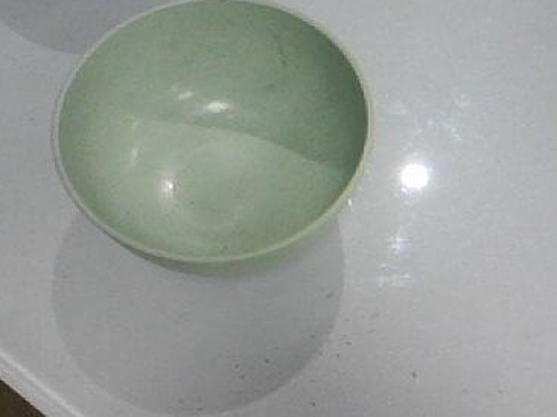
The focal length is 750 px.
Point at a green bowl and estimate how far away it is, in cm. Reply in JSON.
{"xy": [212, 122], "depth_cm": 37.2}
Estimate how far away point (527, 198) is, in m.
0.371
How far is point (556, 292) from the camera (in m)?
0.352
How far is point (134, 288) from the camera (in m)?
0.351
